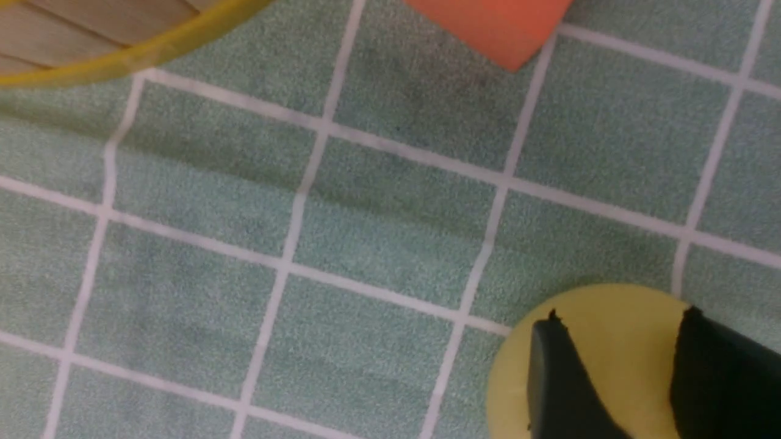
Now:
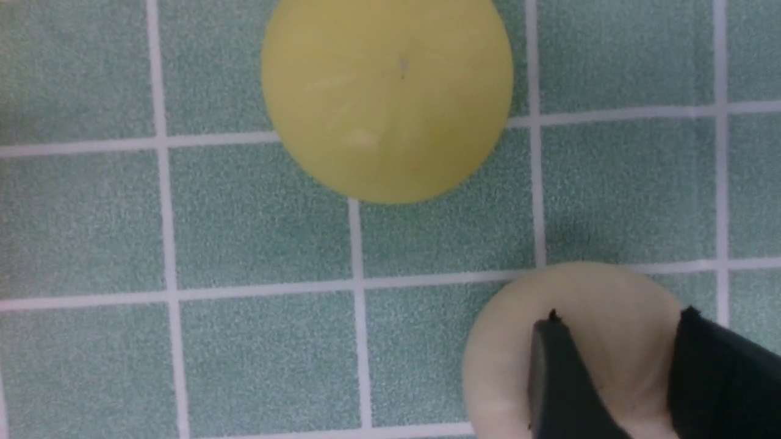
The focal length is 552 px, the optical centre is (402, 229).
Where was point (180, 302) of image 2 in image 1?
[752, 89]
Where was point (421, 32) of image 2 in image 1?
out of view
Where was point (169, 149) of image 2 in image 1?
out of view
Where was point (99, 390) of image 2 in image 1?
[619, 150]
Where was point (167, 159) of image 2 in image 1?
out of view
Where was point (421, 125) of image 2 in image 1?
out of view
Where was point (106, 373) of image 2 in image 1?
[634, 136]
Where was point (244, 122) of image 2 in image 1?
out of view
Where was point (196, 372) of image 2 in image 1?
[722, 168]
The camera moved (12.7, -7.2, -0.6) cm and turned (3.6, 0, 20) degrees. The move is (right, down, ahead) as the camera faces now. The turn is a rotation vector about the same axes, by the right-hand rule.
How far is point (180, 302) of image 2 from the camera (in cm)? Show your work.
In image 1: (752, 89)
Lens distortion: small
Corrected for the turn = (752, 89) rotated by (-3.6, 0, -20) degrees = (683, 16)
Disparity in x = 683 − 180 = 503 px
Pixels from centre = 683 − 402 = 281 px
Depth = (focal length × move right − pixels from centre × move ahead) / disparity = (552 × 12.7 − 281 × (-0.6)) / 503 = (7010.4 − (-168.6)) / 503 = 7179 / 503 = 14.3 cm
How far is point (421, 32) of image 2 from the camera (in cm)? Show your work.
In image 1: out of view, so can't triangulate
Depth ≈ 11.2 cm
